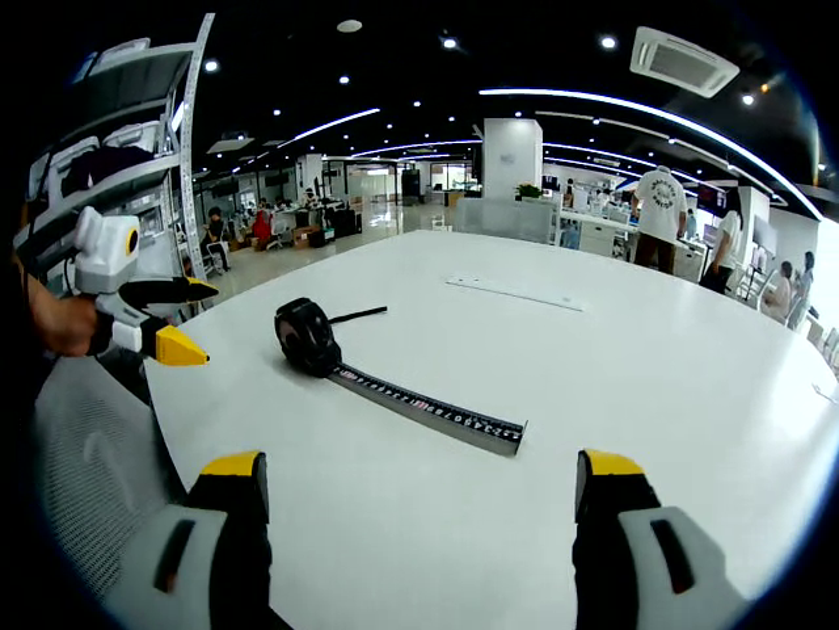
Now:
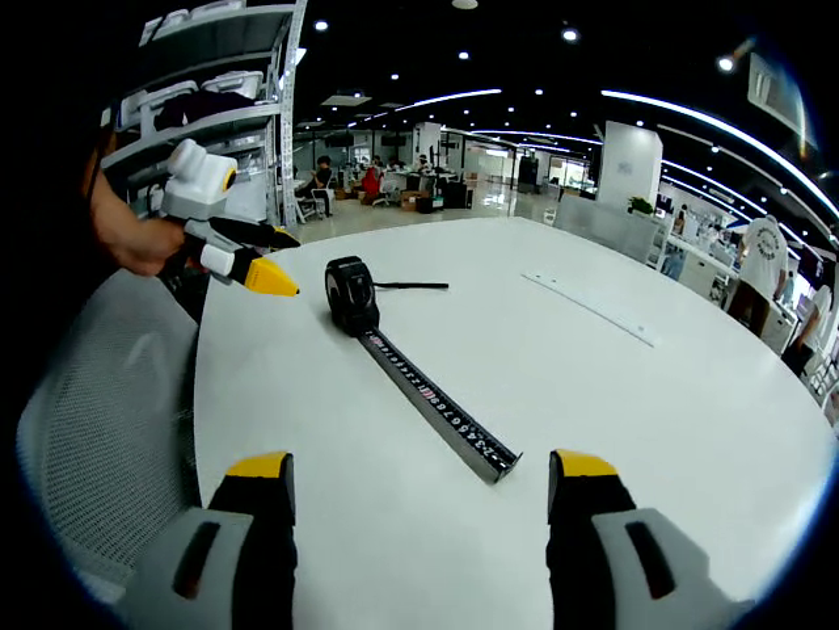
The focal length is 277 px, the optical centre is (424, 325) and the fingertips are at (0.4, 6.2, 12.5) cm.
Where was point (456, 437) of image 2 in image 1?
[465, 431]
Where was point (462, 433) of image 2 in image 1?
[469, 426]
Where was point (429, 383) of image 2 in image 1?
[417, 396]
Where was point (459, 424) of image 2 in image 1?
[462, 420]
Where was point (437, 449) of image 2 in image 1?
[445, 446]
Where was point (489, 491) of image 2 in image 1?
[508, 462]
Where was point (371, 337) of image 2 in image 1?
[341, 373]
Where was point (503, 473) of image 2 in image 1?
[519, 444]
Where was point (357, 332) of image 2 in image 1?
[325, 372]
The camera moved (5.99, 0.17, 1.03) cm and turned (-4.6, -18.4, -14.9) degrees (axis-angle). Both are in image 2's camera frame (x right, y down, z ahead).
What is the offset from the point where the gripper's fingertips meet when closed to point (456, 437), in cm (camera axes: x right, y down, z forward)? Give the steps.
In image 1: (465, 431)
Lens distortion: small
With the camera's turn undone = (465, 431) rotated by (4.6, 18.4, 14.9) degrees = (531, 434)
Disparity in x = 531 - 456 = 75 px
Pixels from centre = 531 - 424 = 107 px
Depth = (focal length * move right - pixels from centre * move ahead) / disparity = (277 * 5.99 - 107 * 1.03) / 75 = (1659.23 - 110.21) / 75 = 1549.02 / 75 = 20.7 cm
Right of the camera ~ 2.6 cm
Down from the camera ~ 9.0 cm
From the fingertips = (right, down, depth) - fingertips = (2.6, 9.0, 20.7) - (0.4, 6.2, 12.5) = (2.2, 2.8, 8.2) cm
Is that point where the fingertips would close? no
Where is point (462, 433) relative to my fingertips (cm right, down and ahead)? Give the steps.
In image 1: (469, 426)
Lens distortion: small
With the camera's turn undone = (469, 426) rotated by (4.6, 18.4, 14.9) degrees = (537, 430)
Disparity in x = 537 - 462 = 75 px
Pixels from centre = 537 - 424 = 113 px
Depth = (focal length * move right - pixels from centre * move ahead) / disparity = (277 * 5.99 - 113 * 1.03) / 75 = (1659.23 - 116.39) / 75 = 1542.84 / 75 = 20.6 cm
Right of the camera ~ 3.0 cm
Down from the camera ~ 8.5 cm
From the fingertips = (right, down, depth) - fingertips = (3.0, 8.5, 20.6) - (0.4, 6.2, 12.5) = (2.6, 2.3, 8.1) cm
Is that point where the fingertips would close? no
